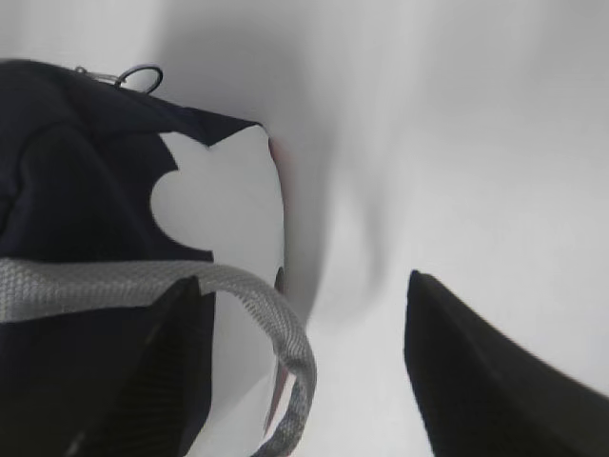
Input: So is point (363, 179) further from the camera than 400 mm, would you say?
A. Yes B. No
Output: B
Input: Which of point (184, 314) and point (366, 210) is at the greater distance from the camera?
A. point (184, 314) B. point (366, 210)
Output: B
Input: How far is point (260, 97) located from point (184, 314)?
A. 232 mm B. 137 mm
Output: A
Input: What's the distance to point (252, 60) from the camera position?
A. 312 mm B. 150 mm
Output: A
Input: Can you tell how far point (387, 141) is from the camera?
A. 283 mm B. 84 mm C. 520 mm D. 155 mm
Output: A
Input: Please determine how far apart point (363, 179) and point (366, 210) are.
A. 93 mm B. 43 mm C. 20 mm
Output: C
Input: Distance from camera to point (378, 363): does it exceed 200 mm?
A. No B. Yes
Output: B
